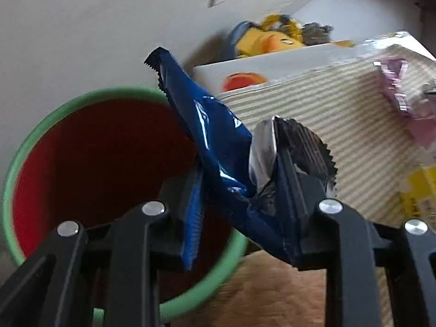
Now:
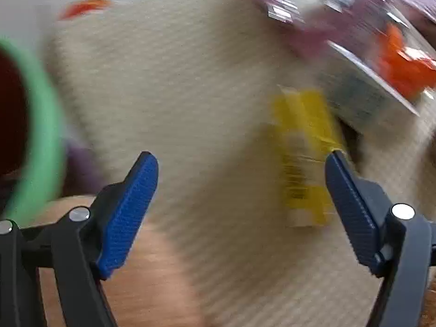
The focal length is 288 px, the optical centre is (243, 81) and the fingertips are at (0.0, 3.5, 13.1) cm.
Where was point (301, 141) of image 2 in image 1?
[430, 203]
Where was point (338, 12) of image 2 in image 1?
out of view
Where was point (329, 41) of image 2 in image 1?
out of view
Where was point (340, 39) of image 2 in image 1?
out of view
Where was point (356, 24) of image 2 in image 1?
out of view
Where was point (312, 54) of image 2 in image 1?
[423, 138]
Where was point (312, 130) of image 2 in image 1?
out of view
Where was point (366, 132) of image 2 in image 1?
out of view
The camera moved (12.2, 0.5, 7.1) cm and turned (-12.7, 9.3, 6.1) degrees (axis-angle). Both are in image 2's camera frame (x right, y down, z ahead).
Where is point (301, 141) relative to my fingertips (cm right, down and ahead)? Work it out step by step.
Same point in image 1: (430, 203)
Lens distortion: too large to triangulate
Depth by eye ≈ 22.6 cm
Right of the camera ≈ 4.7 cm
Down from the camera ≈ 4.9 cm
From the fingertips = (right, down, depth) − fingertips = (4.7, 4.9, 22.6) − (0.0, 3.5, 13.1) = (4.7, 1.4, 9.5) cm
If I closed now, would that point be between the fingertips? no
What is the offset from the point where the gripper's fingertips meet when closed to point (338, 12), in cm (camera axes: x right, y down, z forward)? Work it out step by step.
Same point in image 1: out of view, so can't triangulate
Depth by eye ≈ 33.9 cm
Right of the camera ≈ 12.0 cm
Down from the camera ≈ -8.6 cm
From the fingertips = (right, down, depth) − fingertips = (12.0, -8.6, 33.9) − (0.0, 3.5, 13.1) = (12.0, -12.1, 20.8) cm
If I closed now, would that point be between the fingertips? no
